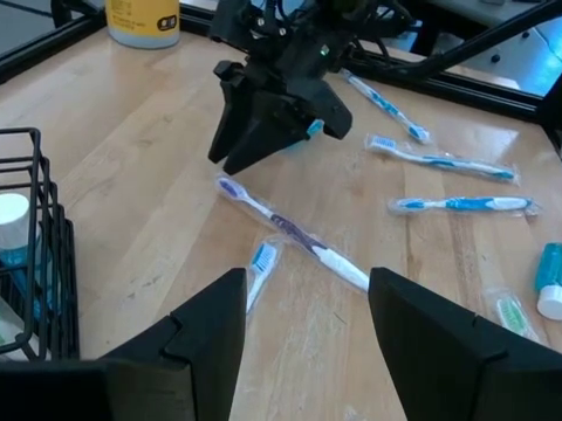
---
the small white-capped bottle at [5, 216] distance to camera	18.5 centimeters.
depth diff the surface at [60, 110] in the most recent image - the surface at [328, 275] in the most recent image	9.7 centimeters.
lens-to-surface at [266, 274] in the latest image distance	30.6 centimeters.
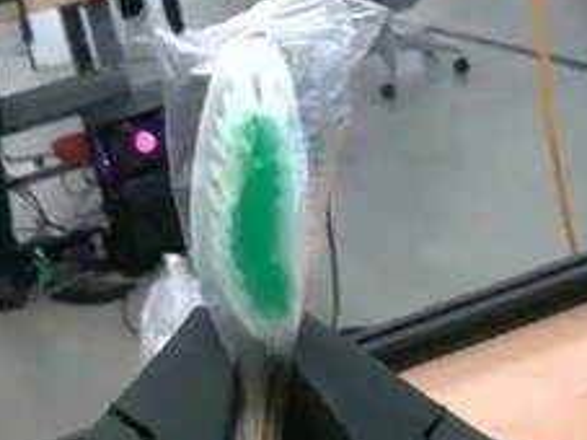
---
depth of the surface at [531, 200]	258.0 centimeters.
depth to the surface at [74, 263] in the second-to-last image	27.9 centimeters.
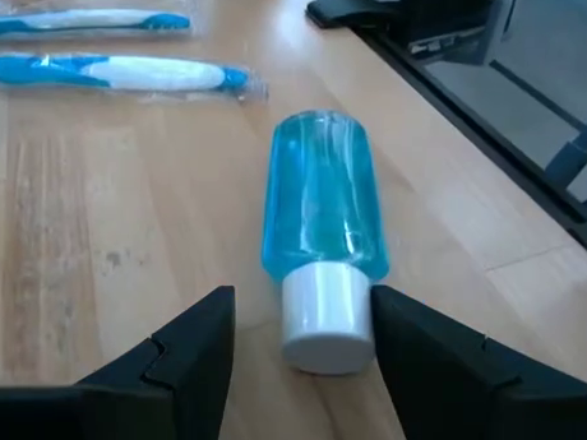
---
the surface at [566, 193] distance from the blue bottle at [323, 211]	11.0 centimeters.
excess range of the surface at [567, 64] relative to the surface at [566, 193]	196.0 centimeters.
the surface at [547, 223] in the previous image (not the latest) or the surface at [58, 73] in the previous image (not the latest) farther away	The surface at [58, 73] in the previous image (not the latest).
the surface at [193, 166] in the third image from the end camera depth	39.4 centimeters.
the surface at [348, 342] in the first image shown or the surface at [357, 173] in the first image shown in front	The surface at [348, 342] in the first image shown.
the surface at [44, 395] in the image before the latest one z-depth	198.1 centimeters.
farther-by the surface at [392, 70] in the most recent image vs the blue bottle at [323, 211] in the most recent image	10.5 centimeters.
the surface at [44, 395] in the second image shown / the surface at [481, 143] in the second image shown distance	177.7 centimeters.
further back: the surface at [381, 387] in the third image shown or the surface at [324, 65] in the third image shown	The surface at [324, 65] in the third image shown.
